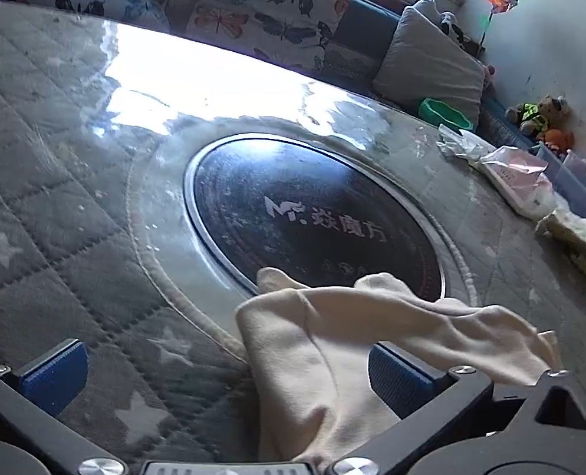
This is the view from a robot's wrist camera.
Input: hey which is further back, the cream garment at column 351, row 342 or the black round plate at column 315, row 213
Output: The black round plate sits farther back.
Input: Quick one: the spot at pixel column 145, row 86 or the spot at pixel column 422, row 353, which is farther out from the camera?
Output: The spot at pixel column 145, row 86, I'd say.
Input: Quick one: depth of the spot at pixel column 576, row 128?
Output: Approximately 1.763 m.
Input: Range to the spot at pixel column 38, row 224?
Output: Its depth is about 0.229 m.
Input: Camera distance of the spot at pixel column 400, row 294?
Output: About 0.290 m from the camera.
